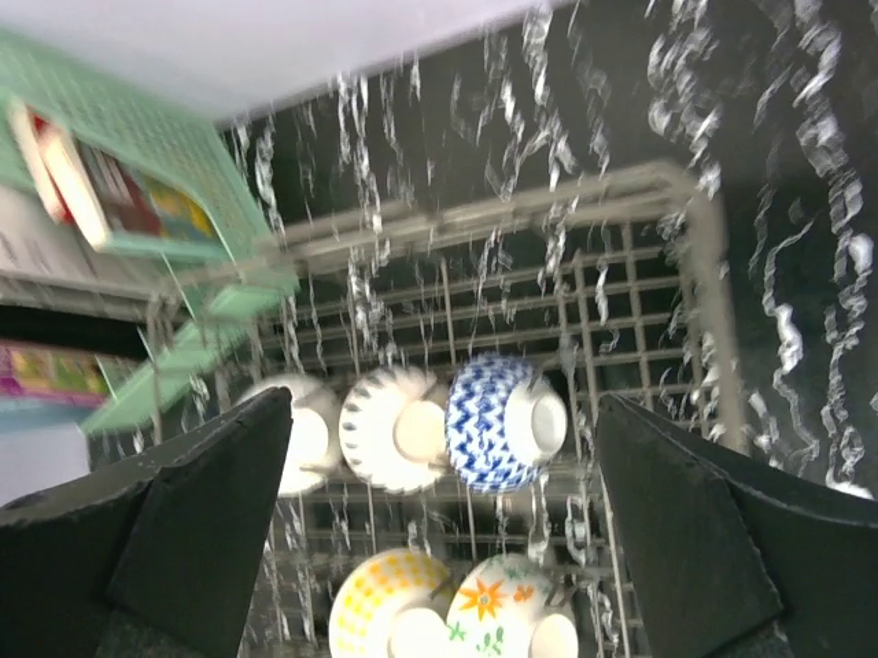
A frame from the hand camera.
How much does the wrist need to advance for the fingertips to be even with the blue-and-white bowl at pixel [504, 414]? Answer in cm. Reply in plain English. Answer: Along where the gripper points, the separation between its tips and the blue-and-white bowl at pixel [504, 414] is 13.1 centimeters.
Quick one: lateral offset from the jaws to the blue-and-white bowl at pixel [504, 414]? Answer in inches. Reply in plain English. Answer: With respect to the gripper tips, the lateral displacement of the blue-and-white bowl at pixel [504, 414] is 1.8 inches right.
